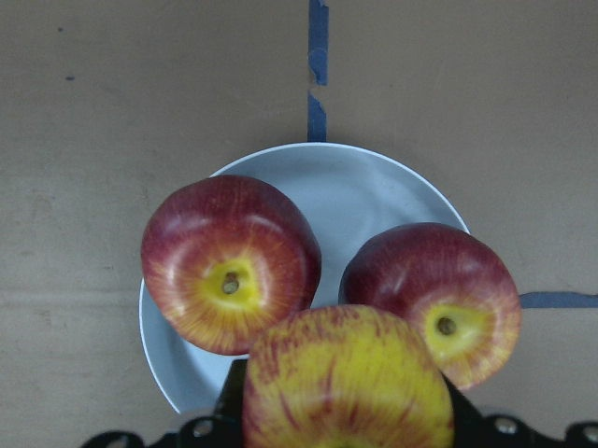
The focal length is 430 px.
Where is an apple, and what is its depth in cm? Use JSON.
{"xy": [231, 257], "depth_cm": 16.9}
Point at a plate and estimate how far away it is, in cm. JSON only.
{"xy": [353, 193], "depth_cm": 22.9}
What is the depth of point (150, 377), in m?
0.252
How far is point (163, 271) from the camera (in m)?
0.170
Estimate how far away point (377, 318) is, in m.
0.129
